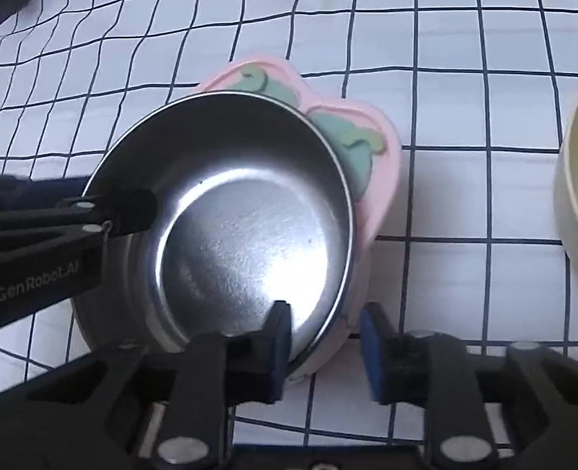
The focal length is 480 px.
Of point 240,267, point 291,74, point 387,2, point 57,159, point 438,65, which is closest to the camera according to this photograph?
point 291,74

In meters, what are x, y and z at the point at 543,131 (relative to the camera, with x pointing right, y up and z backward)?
(0.129, 0.051, -0.216)

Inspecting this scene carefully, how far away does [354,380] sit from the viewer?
0.214 metres

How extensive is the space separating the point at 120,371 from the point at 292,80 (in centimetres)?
13.0

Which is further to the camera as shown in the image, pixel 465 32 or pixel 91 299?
pixel 465 32

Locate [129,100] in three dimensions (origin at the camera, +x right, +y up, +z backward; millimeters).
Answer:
(-110, 90, -305)

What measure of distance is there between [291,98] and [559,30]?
175 millimetres

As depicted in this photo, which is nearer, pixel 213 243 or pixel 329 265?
pixel 329 265

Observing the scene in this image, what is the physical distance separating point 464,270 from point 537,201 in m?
0.050

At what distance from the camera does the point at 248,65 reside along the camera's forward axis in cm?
18.3

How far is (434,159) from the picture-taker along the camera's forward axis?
0.230 metres

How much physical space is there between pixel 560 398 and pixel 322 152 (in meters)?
0.116

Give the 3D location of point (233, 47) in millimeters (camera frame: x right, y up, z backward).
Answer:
(-37, 119, -290)

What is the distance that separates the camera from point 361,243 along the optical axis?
153 mm

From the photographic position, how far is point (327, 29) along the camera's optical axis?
0.891 ft

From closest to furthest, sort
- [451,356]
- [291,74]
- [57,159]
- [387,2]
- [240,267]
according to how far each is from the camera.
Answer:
1. [451,356]
2. [291,74]
3. [240,267]
4. [387,2]
5. [57,159]

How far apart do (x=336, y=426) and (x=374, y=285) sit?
0.229 ft

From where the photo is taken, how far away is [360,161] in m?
0.159

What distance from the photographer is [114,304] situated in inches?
7.54

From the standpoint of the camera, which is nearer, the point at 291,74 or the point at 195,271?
the point at 291,74

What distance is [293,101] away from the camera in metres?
0.174

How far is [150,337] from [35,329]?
14.0 centimetres

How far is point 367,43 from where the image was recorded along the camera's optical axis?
26.0 cm
